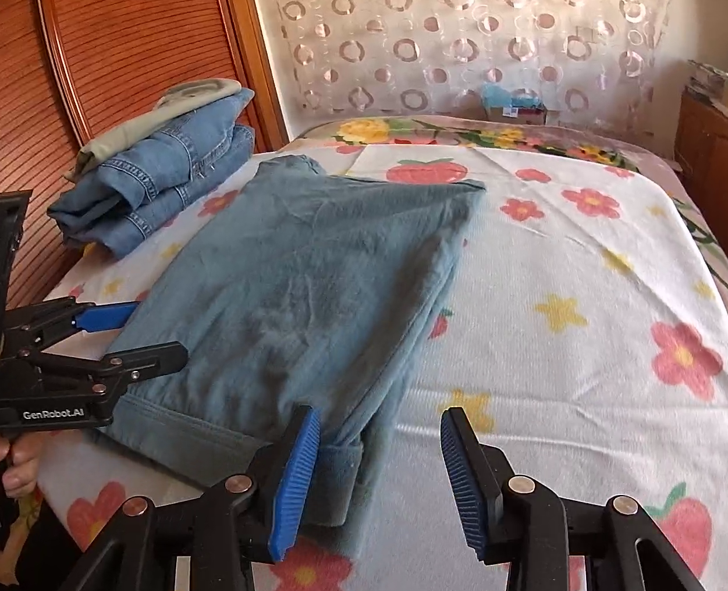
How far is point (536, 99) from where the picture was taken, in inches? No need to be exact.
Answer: 70 in
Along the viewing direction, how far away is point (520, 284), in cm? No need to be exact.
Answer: 20 cm
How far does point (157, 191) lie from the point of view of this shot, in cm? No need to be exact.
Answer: 32 cm
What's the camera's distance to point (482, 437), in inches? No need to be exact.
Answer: 5 in
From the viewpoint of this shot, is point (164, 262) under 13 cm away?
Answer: No
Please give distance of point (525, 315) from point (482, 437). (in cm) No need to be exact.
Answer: 7 cm
